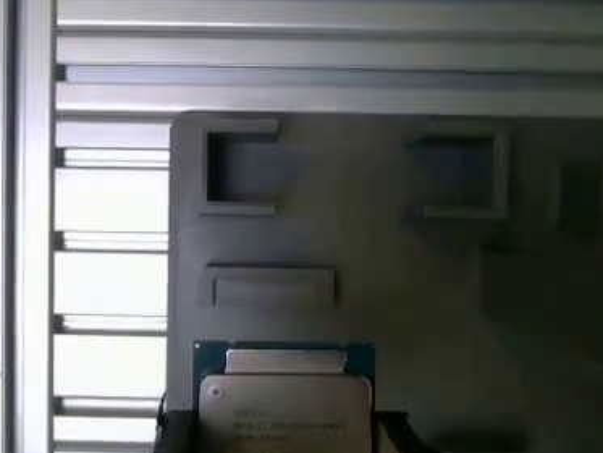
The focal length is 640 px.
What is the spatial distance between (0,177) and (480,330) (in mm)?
236

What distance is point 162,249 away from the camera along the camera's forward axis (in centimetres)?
29.7

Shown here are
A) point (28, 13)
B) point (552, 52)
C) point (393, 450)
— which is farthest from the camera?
point (552, 52)

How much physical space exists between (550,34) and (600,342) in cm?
17.1

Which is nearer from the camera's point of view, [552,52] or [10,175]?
[10,175]

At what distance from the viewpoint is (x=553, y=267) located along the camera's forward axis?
23.3cm

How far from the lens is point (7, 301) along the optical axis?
0.951ft

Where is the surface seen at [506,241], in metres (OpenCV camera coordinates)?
(0.094, 0.007, 0.306)

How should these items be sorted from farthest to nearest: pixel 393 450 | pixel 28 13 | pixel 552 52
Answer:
pixel 552 52, pixel 28 13, pixel 393 450

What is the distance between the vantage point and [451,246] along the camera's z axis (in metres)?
0.303

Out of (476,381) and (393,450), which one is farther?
(476,381)

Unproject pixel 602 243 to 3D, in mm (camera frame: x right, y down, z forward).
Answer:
(139, 8, 311)

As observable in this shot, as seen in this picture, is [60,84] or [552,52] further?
[552,52]

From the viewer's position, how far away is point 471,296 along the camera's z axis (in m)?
0.304

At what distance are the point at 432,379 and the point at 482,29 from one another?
0.540 ft

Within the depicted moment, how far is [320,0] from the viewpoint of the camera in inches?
11.87

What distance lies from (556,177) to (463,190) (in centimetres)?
4.4

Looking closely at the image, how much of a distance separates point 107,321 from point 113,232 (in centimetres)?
4.3

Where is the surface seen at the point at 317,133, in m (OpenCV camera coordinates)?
(0.007, -0.043, 0.297)

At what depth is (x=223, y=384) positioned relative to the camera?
0.506 ft

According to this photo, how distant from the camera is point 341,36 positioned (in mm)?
303

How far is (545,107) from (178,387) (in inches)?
8.47

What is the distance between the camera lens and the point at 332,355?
164mm
